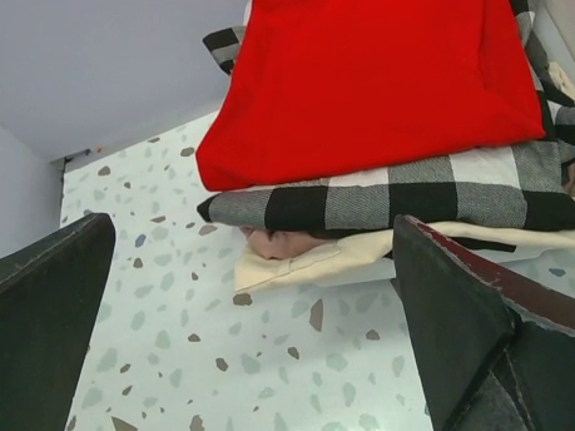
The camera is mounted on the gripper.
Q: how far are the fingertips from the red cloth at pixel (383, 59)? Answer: 28.3 cm
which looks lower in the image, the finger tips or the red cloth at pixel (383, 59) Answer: the finger tips
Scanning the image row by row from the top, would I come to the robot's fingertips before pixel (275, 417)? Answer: yes
